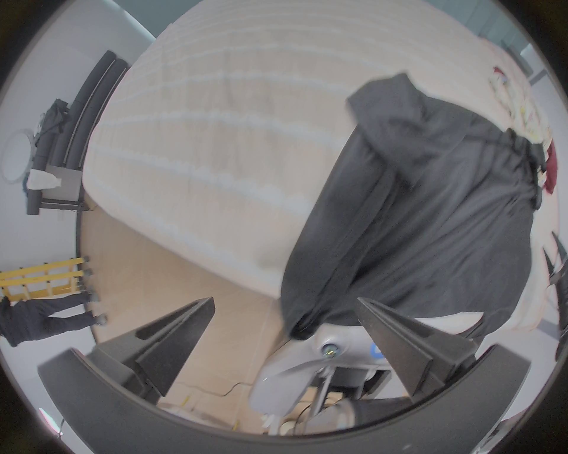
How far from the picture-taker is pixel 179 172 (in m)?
0.17

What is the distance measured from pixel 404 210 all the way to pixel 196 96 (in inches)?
12.36

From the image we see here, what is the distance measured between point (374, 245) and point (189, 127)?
0.27 meters

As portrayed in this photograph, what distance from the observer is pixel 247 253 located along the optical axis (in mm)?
158

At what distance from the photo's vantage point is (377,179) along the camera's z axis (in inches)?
5.14

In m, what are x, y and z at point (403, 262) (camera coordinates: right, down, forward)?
(0.125, 0.037, 0.131)

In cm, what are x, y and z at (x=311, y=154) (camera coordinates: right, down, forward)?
(2.8, -7.3, 14.6)

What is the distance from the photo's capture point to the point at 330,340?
312mm

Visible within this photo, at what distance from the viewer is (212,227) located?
163 mm

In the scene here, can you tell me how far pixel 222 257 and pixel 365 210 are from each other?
15.7 cm

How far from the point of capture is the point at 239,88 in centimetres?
15.9

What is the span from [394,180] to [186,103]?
30.2 cm

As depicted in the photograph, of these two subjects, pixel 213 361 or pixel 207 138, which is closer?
pixel 207 138

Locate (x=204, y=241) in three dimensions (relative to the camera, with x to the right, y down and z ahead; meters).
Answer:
(-0.091, 0.017, 0.167)

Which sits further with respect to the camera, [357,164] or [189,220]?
[189,220]

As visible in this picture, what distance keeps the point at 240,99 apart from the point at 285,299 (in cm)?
25.0

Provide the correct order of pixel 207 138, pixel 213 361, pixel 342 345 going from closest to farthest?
1. pixel 207 138
2. pixel 342 345
3. pixel 213 361

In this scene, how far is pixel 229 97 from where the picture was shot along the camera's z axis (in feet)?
0.53

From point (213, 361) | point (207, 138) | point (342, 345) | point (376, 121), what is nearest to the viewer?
point (376, 121)

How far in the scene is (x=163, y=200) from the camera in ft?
0.58

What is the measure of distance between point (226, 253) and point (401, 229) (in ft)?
0.61

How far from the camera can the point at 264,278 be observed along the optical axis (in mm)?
159

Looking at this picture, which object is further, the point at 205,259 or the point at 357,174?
the point at 205,259
